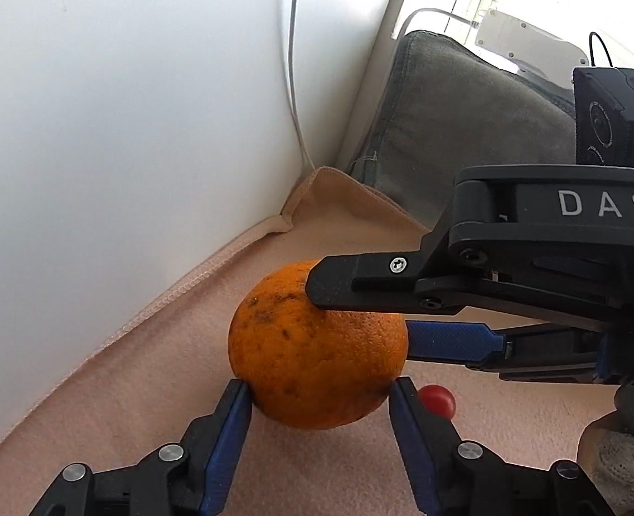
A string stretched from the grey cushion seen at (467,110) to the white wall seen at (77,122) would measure 29.3 cm.
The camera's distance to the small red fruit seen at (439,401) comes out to 16.4 cm.
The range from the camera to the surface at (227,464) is 7.7 cm.
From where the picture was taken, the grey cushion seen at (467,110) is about 26.9 cm away.
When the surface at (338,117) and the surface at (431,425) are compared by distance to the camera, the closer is the surface at (431,425).
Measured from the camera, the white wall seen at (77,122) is 8.5 cm away.
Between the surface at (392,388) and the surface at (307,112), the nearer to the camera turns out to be the surface at (392,388).
